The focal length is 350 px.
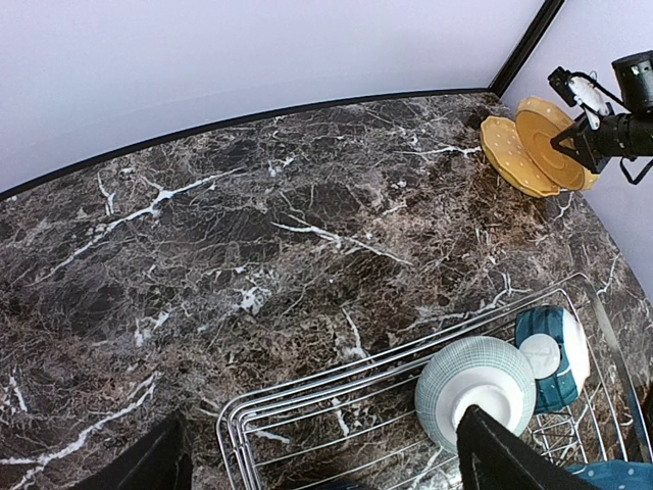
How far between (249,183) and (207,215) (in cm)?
6.8

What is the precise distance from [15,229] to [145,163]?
187 millimetres

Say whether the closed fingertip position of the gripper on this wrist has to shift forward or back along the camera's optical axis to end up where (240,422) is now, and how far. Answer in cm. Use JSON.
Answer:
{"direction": "forward", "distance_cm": 18.8}

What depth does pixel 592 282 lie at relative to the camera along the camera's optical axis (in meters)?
0.474

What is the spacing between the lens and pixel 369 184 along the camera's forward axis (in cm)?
45.4

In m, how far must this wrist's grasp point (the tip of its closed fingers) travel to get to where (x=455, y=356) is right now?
0.205

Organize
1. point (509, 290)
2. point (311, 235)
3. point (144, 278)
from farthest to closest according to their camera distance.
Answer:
point (509, 290), point (311, 235), point (144, 278)

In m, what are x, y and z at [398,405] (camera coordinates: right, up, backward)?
(0.080, -0.158, -0.318)

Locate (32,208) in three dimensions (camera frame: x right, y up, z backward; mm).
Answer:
(-347, 46, -326)

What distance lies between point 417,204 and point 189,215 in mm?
290

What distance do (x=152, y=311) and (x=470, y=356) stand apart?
290 mm

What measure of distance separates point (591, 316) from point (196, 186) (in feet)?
2.004

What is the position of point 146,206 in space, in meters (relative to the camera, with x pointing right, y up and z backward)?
(-0.195, 0.045, -0.365)

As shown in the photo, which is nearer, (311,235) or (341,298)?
(341,298)

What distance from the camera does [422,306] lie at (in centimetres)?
37.9

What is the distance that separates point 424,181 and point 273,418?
36.9 cm

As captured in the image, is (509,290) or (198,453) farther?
(509,290)

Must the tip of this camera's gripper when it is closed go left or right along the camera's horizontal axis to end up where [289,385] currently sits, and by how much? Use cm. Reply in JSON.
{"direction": "left", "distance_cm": 2.9}

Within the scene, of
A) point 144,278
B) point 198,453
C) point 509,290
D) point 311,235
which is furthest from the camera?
point 509,290

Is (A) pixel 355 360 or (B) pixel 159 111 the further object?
(B) pixel 159 111

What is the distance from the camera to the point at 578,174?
44.0 centimetres

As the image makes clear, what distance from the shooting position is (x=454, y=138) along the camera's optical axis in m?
0.558

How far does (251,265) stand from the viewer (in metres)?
0.359

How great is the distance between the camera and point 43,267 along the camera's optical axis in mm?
299

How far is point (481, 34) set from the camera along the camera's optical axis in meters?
0.565

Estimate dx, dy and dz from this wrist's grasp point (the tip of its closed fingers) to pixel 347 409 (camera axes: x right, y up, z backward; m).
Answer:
(0.025, -0.100, -0.214)

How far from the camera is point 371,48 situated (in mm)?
490
